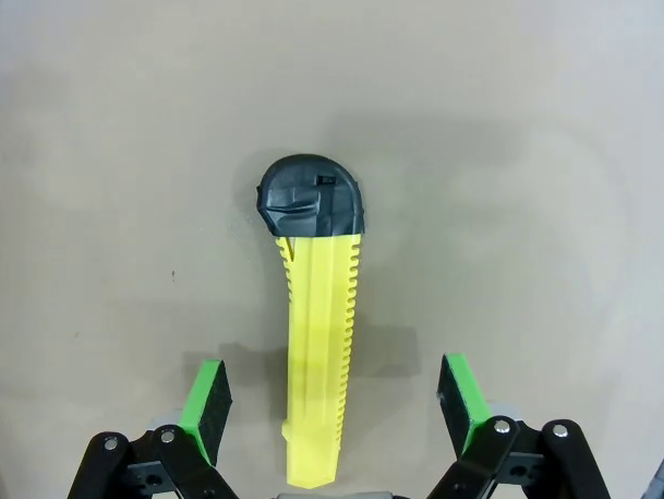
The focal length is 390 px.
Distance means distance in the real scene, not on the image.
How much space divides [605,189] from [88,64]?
237 millimetres

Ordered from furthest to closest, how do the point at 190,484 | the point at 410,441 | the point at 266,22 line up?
the point at 410,441 → the point at 266,22 → the point at 190,484

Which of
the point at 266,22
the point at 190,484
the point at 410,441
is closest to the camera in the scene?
the point at 190,484

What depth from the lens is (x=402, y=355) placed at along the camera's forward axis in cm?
15.8

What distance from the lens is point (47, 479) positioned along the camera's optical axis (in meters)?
0.167

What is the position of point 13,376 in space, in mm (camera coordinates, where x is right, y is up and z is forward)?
(-171, -68, 155)

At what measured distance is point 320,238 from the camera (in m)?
0.136

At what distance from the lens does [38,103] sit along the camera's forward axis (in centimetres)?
13.5

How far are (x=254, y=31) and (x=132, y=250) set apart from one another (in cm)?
10.0

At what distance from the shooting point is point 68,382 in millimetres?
156

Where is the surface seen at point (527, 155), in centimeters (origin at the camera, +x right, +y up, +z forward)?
(8.1, 3.9, 14.7)

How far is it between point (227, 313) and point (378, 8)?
136 millimetres

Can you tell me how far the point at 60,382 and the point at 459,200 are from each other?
204mm

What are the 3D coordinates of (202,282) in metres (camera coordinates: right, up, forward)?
(-0.051, -0.013, 0.150)

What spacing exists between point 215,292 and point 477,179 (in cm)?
11.3

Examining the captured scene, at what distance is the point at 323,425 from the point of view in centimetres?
15.4

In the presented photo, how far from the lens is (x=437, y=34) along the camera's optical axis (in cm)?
13.8

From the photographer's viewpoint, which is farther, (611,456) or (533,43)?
(611,456)

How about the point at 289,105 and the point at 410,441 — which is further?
the point at 410,441

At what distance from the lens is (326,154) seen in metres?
0.144

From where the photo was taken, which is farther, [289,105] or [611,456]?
[611,456]

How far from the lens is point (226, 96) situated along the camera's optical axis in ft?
0.458

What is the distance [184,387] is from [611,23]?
268 millimetres
